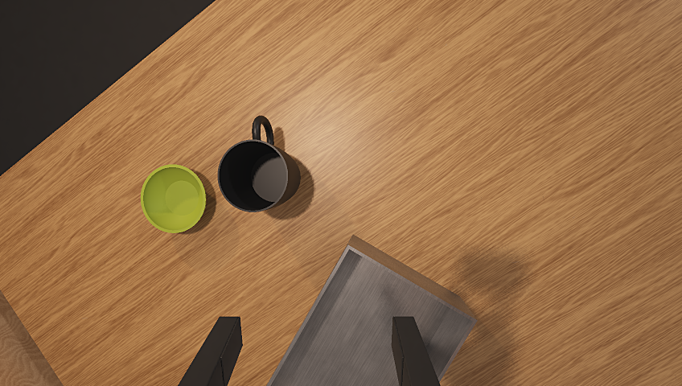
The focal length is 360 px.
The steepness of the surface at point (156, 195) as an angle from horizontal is 44 degrees.
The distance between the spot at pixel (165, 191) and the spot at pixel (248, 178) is 5.0 inches.
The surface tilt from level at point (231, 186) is 88 degrees.
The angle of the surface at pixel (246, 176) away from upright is 7 degrees.
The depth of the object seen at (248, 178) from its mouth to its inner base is 3.6 inches.
